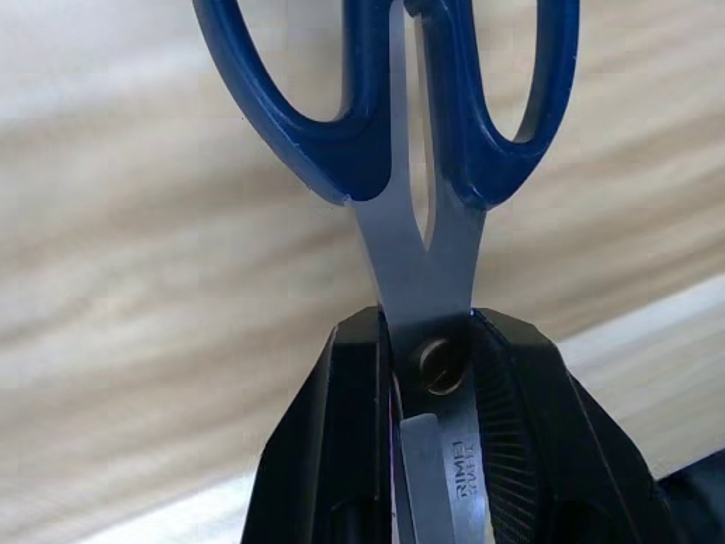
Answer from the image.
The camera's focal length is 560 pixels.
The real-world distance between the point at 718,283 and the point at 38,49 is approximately 24.1 cm.
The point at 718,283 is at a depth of 19.2 cm.
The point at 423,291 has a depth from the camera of 9.4 cm.
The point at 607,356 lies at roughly 18.4 cm from the camera.
